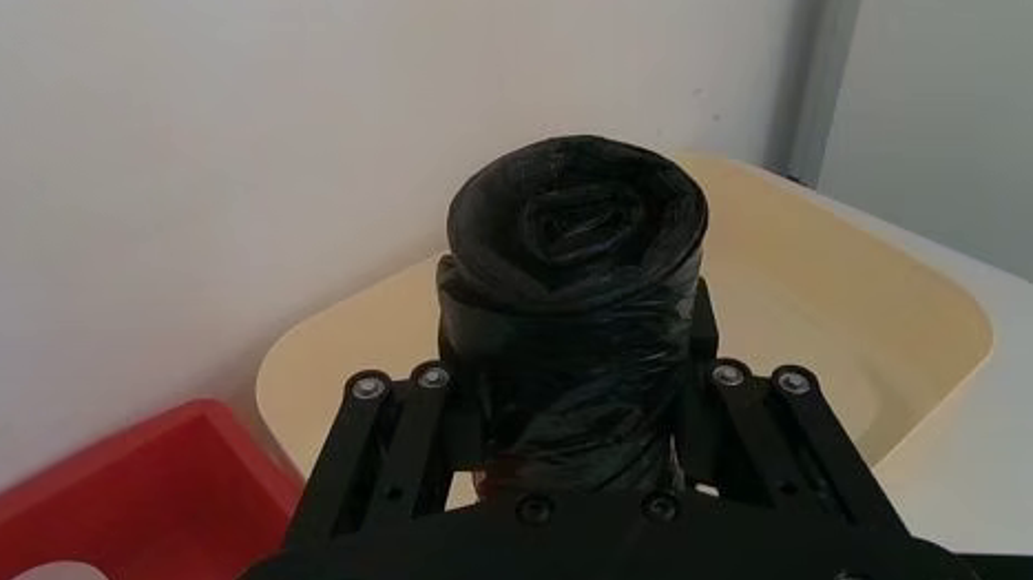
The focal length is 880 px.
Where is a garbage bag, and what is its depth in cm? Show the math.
Position in the image: (567, 280)
Edge pixels: (443, 316), (691, 316)
Apparent size = 691 - 443 = 248 px
True size ~ 4.3 cm
Depth = focal length * true size / apparent size = 880 * 4.3 / 248 = 15.3 cm
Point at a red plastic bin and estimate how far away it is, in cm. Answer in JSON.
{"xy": [175, 501], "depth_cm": 42.4}
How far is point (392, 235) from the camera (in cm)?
50.4
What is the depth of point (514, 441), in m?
0.158
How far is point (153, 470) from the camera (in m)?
0.407
